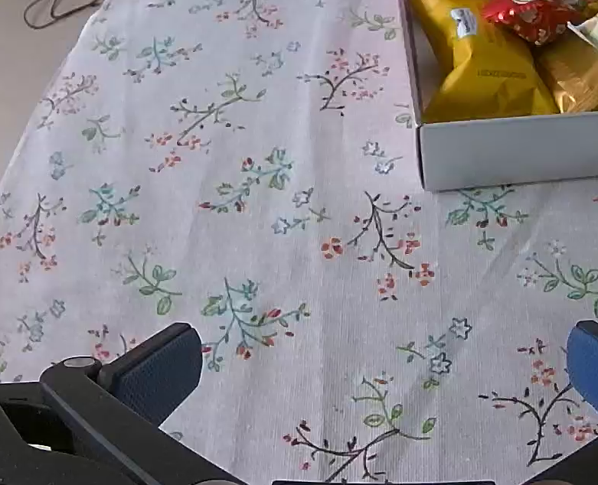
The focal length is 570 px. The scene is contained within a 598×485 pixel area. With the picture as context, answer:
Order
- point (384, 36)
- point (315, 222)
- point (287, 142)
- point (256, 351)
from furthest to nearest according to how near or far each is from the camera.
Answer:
1. point (384, 36)
2. point (287, 142)
3. point (315, 222)
4. point (256, 351)

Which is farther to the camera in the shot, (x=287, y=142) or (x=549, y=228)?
(x=287, y=142)

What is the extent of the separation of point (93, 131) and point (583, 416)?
1.049 feet

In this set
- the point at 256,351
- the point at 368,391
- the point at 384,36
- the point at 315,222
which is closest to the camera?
the point at 368,391

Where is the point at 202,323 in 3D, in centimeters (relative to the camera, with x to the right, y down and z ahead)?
(-4.5, 3.8, 26.2)

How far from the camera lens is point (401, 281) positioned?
0.25 m

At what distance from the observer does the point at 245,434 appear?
0.23m

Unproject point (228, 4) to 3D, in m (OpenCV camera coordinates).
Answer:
(-0.056, -0.173, 0.395)

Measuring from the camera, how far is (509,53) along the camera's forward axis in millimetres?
253

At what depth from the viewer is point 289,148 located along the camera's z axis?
30.8 cm

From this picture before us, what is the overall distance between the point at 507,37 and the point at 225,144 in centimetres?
16.4

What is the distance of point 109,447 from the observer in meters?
0.07

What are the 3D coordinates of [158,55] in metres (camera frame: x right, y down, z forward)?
(-0.102, -0.128, 0.379)

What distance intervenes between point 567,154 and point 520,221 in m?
0.04

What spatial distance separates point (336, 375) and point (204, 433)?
62mm

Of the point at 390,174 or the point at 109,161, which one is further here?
the point at 109,161

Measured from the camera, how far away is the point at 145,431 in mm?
79

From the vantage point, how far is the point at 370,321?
0.805 feet

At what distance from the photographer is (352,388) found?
23.1cm

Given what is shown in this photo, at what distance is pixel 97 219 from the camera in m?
0.31

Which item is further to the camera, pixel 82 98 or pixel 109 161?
pixel 82 98

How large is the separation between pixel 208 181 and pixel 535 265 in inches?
6.84

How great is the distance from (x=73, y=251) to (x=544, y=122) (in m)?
0.25
